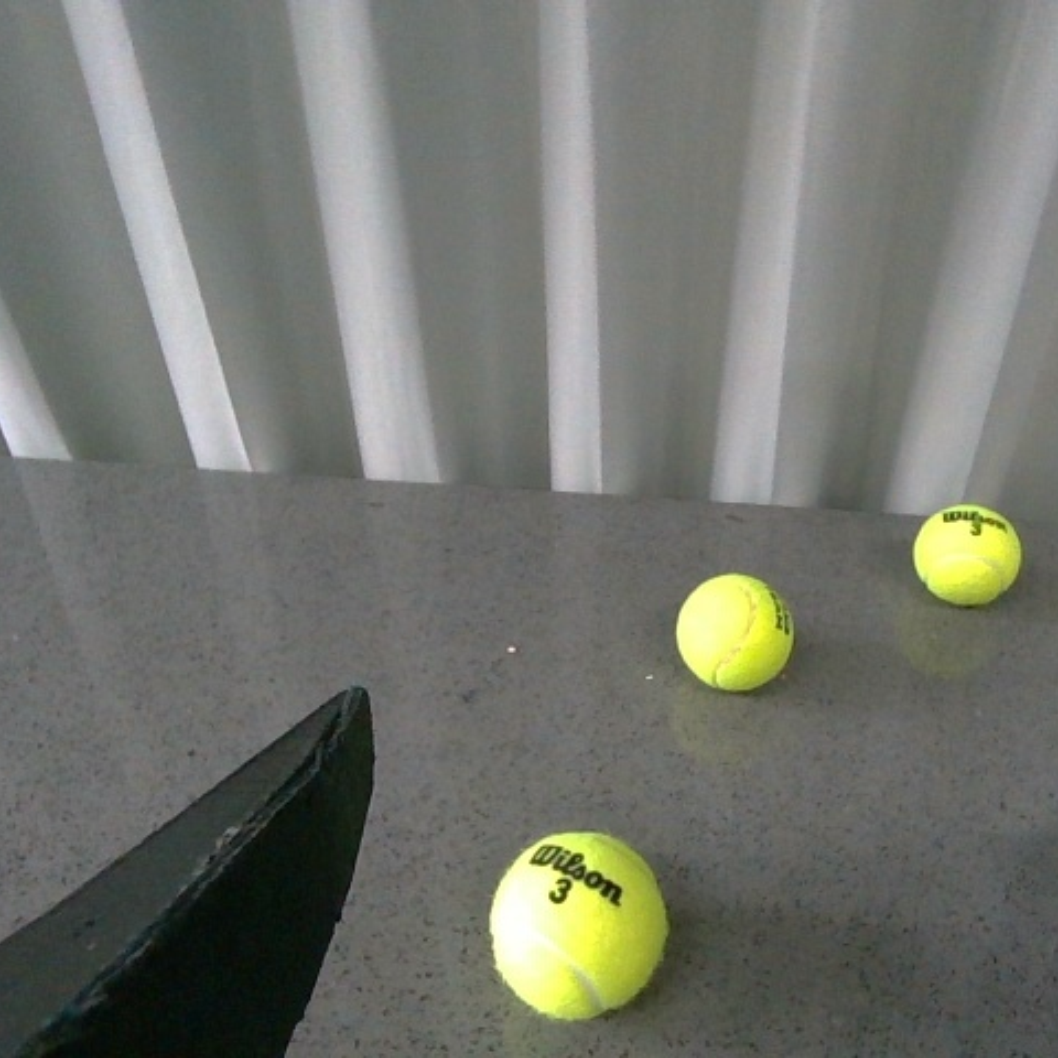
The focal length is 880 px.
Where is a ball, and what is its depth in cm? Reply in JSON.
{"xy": [580, 926], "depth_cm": 31.5}
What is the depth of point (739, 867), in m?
0.405
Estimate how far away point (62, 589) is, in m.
0.571
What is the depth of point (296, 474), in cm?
72.8
